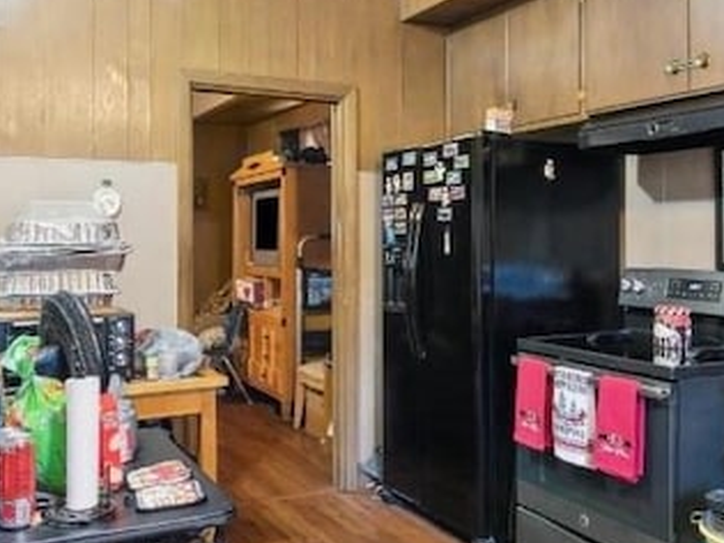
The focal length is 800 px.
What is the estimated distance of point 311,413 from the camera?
5.26 metres

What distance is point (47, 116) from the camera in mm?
3222

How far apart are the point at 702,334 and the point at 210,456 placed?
75.1 inches

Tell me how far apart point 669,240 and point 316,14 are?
6.30 ft

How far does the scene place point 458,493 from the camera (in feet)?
11.1

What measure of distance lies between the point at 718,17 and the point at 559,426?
1476mm

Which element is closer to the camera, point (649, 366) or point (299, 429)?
point (649, 366)

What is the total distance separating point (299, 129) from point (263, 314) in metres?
1.50

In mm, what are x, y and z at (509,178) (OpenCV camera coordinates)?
(587, -377, 3190)

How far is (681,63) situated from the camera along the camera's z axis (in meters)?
2.73

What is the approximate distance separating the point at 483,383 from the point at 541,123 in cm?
113

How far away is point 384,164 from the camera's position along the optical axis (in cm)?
381

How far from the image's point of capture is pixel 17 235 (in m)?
2.93

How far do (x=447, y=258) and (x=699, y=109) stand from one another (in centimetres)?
118

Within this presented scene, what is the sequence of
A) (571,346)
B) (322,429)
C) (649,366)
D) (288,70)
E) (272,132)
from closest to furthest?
(649,366), (571,346), (288,70), (322,429), (272,132)

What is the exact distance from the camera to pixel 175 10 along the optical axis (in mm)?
3453

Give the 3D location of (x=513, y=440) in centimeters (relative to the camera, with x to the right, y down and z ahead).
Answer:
(60, 67, 326)

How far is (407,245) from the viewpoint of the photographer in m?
3.60

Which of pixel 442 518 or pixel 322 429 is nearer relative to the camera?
pixel 442 518

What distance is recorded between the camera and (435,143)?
3.72m

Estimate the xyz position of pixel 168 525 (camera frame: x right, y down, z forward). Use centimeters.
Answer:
(-35, 46, 149)

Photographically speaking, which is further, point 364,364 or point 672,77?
point 364,364

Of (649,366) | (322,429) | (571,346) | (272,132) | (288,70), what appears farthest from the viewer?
(272,132)
